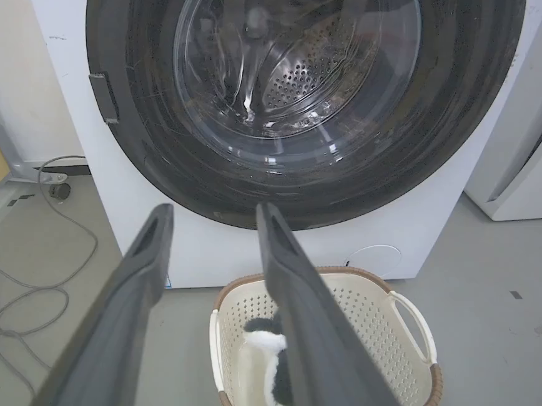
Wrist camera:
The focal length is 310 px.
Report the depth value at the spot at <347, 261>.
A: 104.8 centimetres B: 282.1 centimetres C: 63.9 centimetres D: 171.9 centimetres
C: 63.9 centimetres
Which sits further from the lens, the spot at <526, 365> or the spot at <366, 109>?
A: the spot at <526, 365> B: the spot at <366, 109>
A: the spot at <526, 365>
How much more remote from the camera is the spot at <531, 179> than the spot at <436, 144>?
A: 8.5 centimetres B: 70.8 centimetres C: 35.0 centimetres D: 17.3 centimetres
C: 35.0 centimetres
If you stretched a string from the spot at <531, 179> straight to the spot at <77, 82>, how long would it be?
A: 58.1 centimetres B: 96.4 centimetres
B: 96.4 centimetres
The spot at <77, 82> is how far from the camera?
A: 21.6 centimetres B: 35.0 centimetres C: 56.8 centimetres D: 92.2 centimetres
B: 35.0 centimetres
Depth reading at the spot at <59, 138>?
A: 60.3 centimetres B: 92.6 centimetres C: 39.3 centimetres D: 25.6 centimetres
B: 92.6 centimetres
